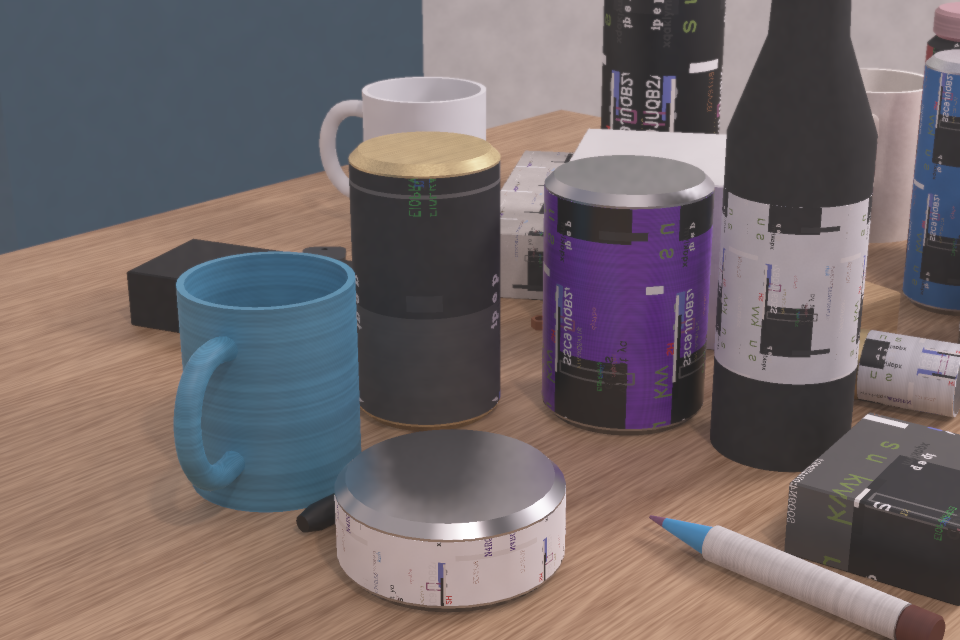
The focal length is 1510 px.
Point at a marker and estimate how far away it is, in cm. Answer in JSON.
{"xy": [809, 582], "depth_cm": 52.7}
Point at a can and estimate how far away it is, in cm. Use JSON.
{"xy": [626, 292], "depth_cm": 63.8}
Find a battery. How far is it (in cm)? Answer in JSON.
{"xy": [908, 372], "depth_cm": 67.3}
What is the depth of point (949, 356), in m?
0.669
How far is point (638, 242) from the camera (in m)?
0.630
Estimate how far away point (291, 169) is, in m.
2.569
